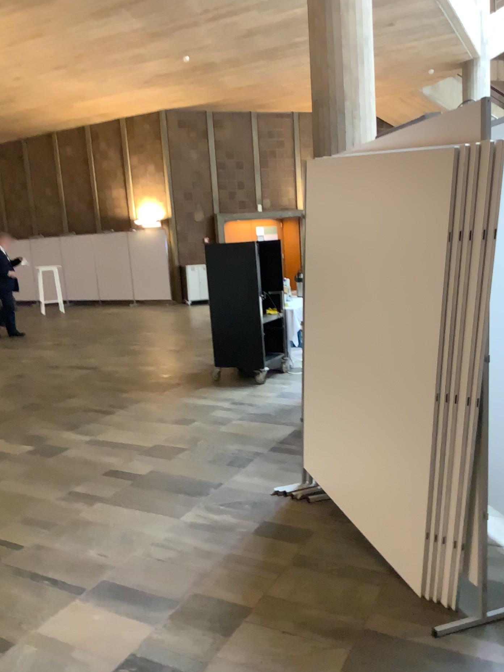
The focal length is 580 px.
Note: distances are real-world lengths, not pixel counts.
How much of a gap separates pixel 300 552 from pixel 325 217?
1.65m

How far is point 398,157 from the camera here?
2.24m

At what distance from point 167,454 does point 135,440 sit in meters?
0.44

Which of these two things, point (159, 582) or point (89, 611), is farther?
point (159, 582)

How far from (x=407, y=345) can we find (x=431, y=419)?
1.01 feet

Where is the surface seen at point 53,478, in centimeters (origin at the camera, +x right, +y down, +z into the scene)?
(-135, 97, 391)

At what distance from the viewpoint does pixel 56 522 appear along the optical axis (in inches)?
130

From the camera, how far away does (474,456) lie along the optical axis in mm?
2155

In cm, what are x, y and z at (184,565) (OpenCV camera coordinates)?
(-33, 110, 276)

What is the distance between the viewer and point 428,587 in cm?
237

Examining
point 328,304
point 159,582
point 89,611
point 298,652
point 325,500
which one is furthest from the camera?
point 325,500

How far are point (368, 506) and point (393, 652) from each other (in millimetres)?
735

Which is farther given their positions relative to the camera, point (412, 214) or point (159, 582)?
point (159, 582)

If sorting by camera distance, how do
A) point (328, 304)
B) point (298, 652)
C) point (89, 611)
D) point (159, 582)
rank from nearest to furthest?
1. point (298, 652)
2. point (89, 611)
3. point (159, 582)
4. point (328, 304)

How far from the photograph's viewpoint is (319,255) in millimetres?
2969

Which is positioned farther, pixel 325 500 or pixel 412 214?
pixel 325 500

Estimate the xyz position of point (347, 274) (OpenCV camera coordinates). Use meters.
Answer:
(0.45, -0.29, 2.74)

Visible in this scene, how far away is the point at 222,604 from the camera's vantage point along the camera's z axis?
2.45m

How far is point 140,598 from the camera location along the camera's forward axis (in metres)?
2.52

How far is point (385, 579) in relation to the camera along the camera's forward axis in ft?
8.32

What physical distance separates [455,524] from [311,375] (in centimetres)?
119

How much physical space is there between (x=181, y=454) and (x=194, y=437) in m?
0.34

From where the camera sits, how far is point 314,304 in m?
3.09
